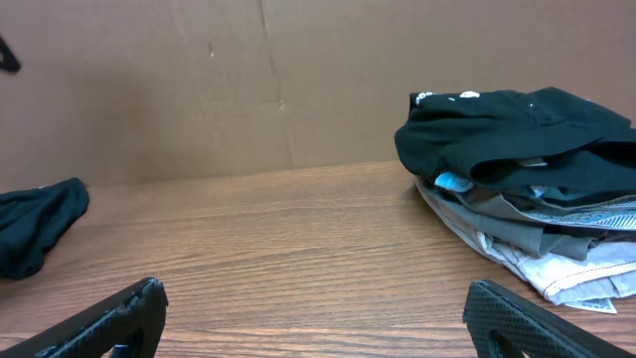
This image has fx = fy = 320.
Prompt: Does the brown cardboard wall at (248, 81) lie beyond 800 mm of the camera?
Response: no

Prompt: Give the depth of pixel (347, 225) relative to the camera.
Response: 449 mm

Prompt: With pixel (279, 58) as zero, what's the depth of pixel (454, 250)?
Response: -174 mm

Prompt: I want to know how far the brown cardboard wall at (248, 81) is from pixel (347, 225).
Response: 312 mm

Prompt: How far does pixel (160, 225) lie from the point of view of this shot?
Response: 518 mm

